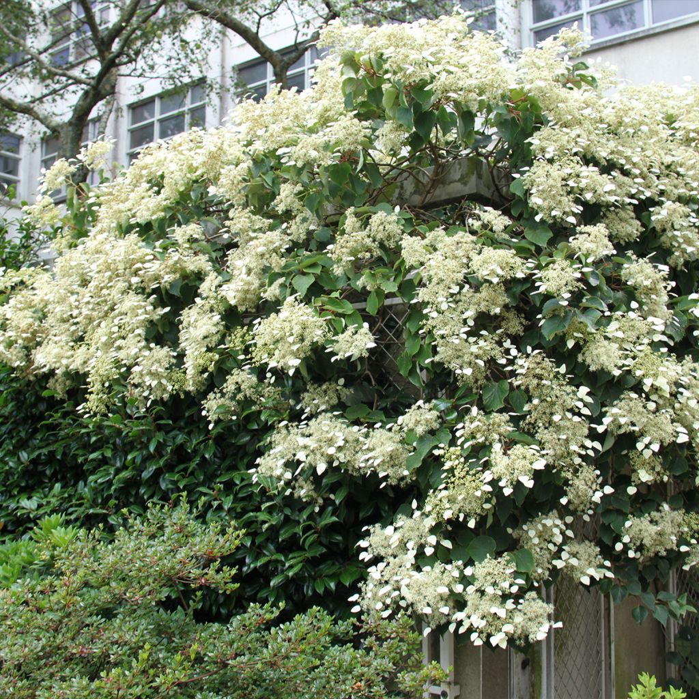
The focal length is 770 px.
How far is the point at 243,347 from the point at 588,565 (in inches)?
80.2

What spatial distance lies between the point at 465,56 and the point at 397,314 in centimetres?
138

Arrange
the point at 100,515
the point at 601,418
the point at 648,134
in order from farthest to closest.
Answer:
the point at 100,515, the point at 648,134, the point at 601,418

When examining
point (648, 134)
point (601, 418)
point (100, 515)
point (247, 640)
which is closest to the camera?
point (247, 640)

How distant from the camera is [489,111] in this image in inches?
153

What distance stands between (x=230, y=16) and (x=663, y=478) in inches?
478

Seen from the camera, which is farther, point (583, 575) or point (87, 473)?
point (87, 473)

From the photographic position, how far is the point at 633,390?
342cm

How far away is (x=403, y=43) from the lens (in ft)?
12.5

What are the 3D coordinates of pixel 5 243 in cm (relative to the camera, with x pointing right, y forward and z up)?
(-322, 720, 99)

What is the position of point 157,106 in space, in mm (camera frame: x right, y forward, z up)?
(-4405, 17625, 5563)

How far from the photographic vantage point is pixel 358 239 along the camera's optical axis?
12.7 ft

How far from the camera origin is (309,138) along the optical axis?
3.94 meters

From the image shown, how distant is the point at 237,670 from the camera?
8.96ft

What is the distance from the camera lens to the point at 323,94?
14.3ft

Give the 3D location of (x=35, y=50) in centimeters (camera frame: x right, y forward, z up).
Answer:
(-622, 1524, 593)

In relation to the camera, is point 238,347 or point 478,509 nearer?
point 478,509

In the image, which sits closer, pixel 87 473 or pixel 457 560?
pixel 457 560

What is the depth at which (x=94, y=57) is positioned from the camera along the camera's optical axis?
1374 cm

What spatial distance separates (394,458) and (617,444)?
99 centimetres

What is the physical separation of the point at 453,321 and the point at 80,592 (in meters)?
1.97

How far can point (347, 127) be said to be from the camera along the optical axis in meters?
3.89

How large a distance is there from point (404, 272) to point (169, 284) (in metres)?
1.59
